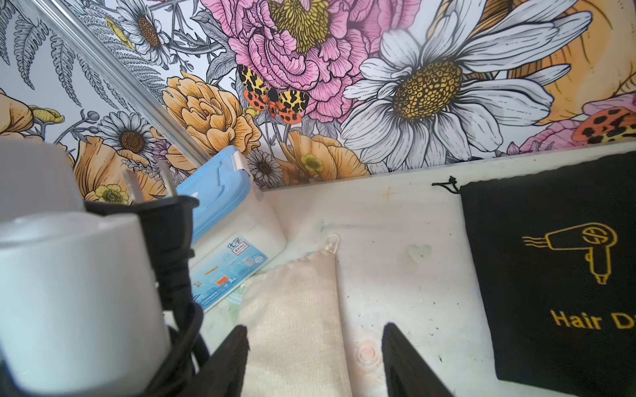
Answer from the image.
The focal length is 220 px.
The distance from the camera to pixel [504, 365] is 222 millimetres.
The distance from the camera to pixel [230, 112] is 522 millimetres.
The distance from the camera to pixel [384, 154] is 467 millimetres.
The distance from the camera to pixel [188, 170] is 674 millimetres.
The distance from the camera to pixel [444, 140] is 407 millimetres.
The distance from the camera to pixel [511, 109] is 340 millimetres.
